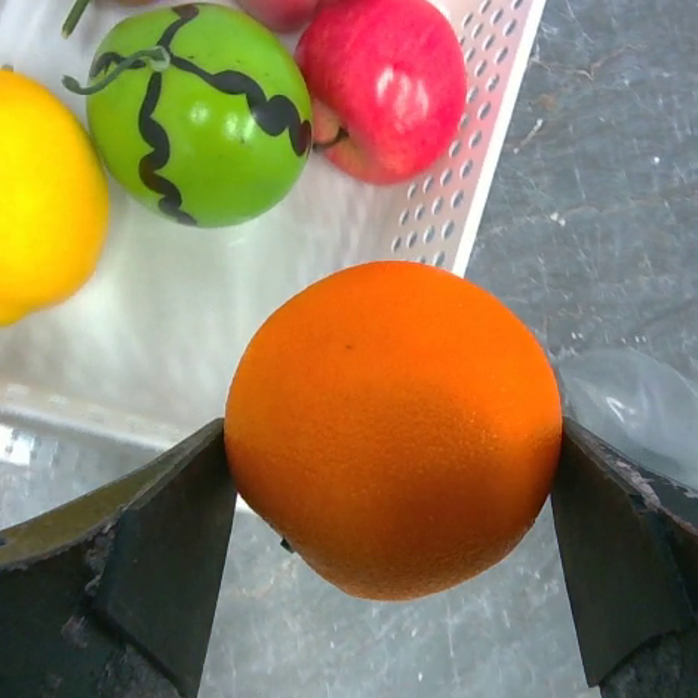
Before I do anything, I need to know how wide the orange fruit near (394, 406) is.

6.9 cm

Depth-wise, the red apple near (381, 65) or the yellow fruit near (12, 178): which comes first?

The yellow fruit

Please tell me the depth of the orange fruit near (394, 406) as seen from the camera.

10.8 cm

